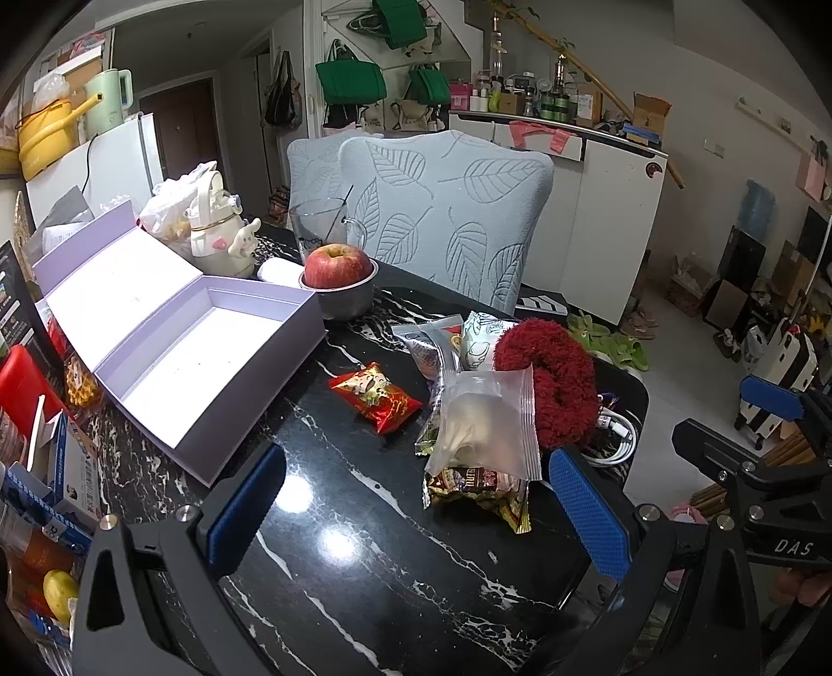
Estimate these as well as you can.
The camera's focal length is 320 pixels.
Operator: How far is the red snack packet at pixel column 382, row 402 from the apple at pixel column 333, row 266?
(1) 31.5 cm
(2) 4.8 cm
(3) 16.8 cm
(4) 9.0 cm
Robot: 3
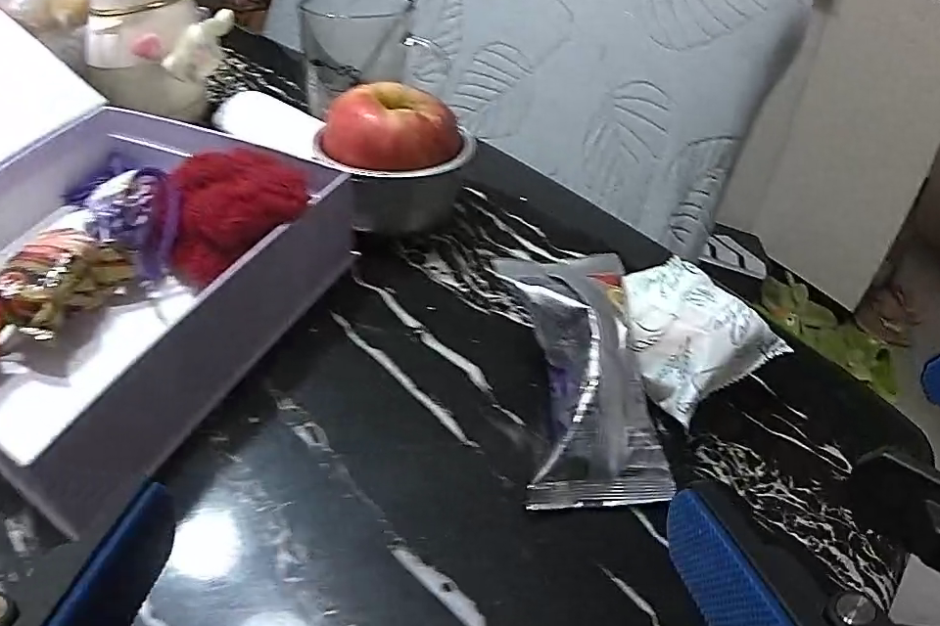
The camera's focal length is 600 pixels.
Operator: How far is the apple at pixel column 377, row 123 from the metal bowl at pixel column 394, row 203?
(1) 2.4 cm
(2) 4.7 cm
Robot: 2
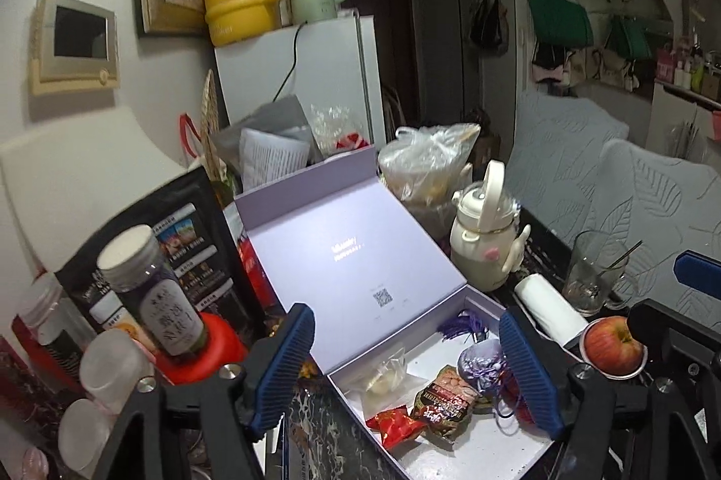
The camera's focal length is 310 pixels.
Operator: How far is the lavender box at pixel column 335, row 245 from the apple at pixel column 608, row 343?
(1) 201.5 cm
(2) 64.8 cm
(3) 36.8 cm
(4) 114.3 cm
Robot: 3
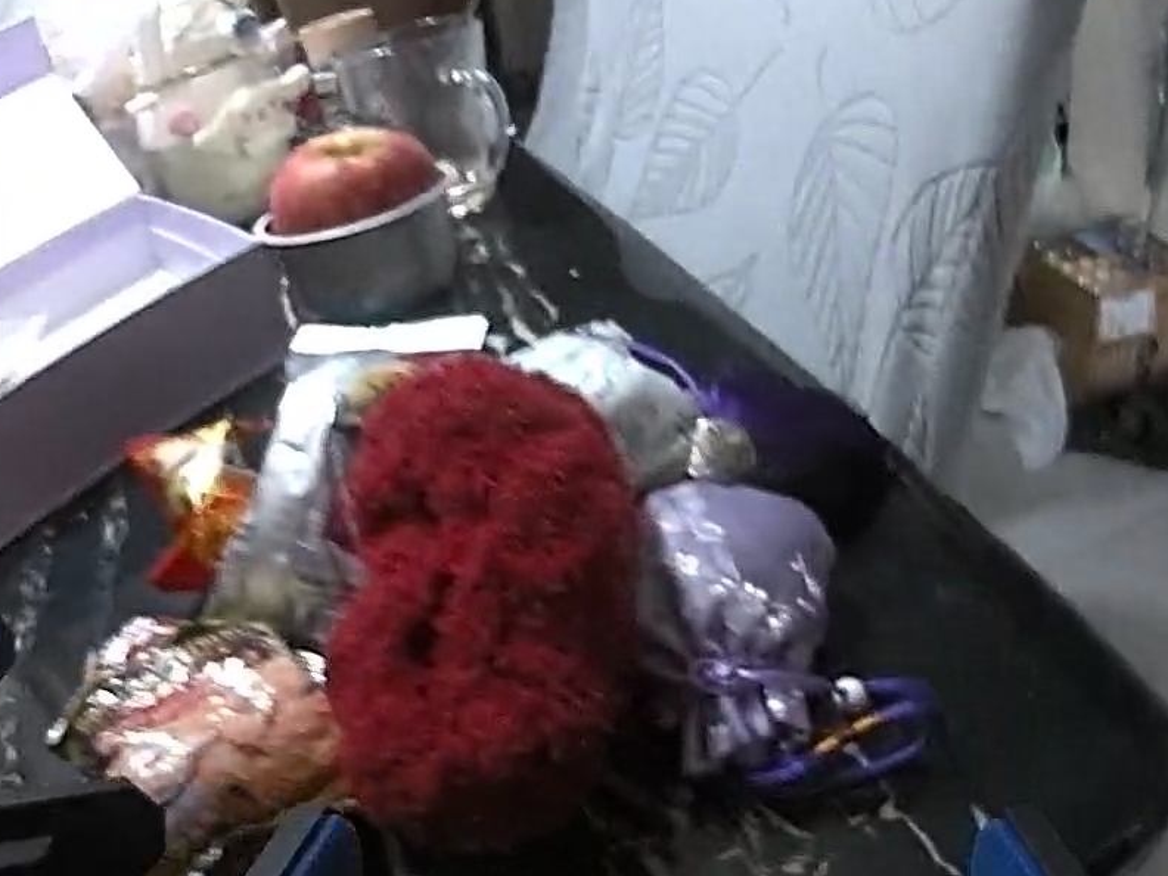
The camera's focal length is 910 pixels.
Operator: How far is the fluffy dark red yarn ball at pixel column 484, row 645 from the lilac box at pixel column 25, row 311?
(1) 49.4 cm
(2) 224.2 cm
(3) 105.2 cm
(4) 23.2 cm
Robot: 1
